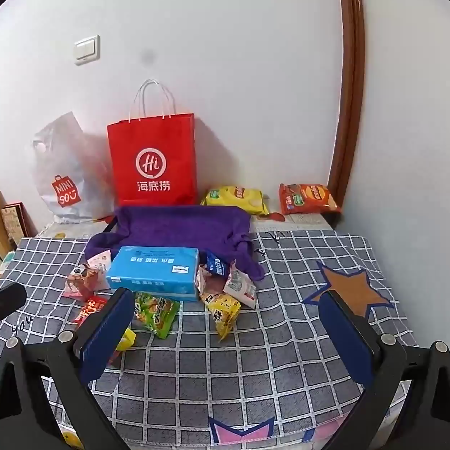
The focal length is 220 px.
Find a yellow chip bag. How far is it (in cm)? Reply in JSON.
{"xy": [249, 199], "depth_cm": 60.3}
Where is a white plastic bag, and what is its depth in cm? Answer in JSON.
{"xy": [69, 168], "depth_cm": 47.1}
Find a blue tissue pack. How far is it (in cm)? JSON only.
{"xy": [165, 272], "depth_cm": 35.1}
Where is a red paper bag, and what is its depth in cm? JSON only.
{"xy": [153, 154], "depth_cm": 52.8}
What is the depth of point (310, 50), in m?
0.453
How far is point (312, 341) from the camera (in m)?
0.281
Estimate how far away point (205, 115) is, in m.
0.574
